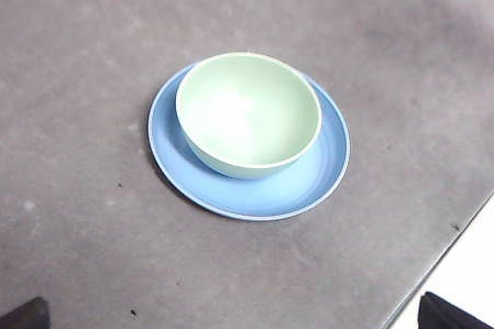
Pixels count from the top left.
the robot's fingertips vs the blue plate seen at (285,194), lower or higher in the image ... lower
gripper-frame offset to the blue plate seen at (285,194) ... right by 1.8 inches / down by 4.0 inches / forward by 13.4 inches
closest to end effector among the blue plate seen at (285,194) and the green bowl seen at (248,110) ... blue plate
